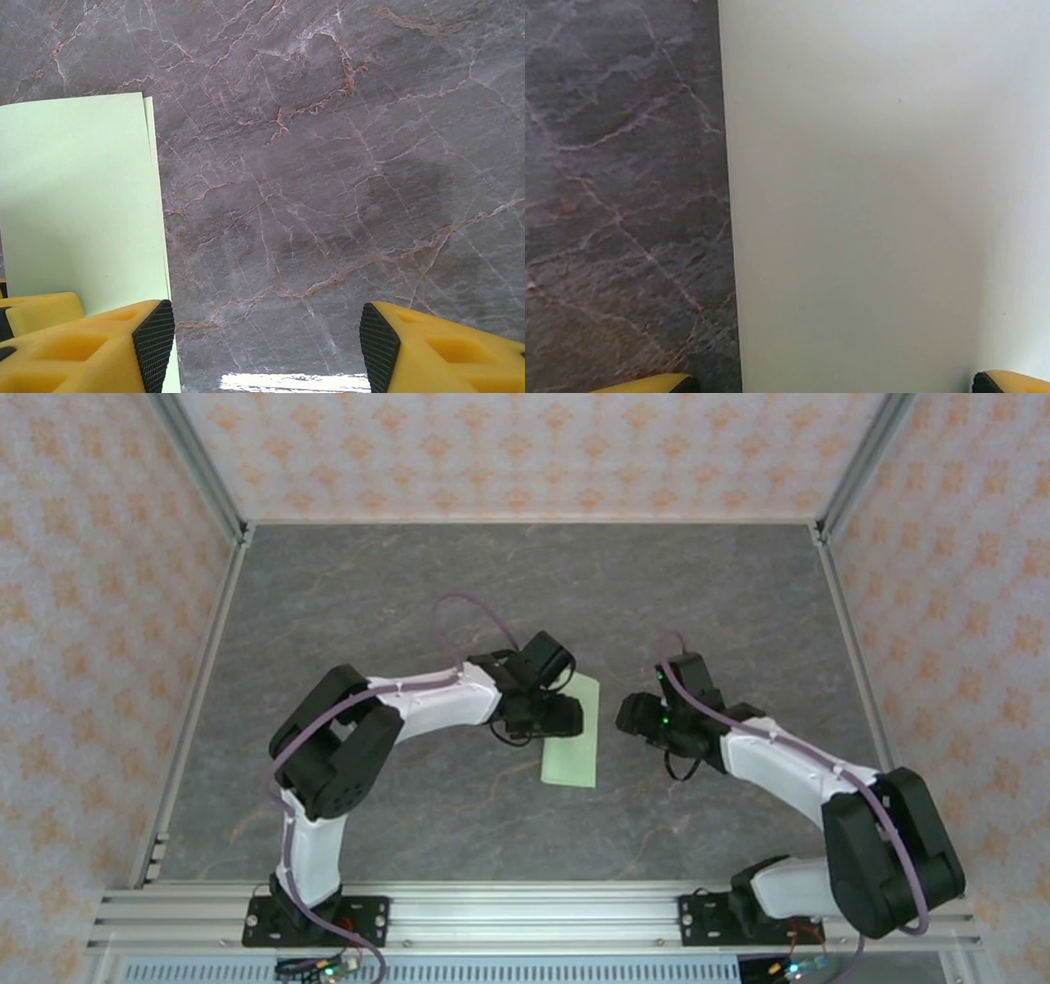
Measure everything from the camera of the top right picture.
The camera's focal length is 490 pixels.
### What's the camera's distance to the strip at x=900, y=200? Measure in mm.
92 mm

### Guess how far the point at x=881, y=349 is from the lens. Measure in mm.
95 mm

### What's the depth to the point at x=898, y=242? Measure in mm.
93 mm

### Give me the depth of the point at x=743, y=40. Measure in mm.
84 mm

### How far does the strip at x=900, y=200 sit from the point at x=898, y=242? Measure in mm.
8 mm

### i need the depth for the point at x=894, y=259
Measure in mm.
93 mm

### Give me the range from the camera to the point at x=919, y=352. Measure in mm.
98 mm

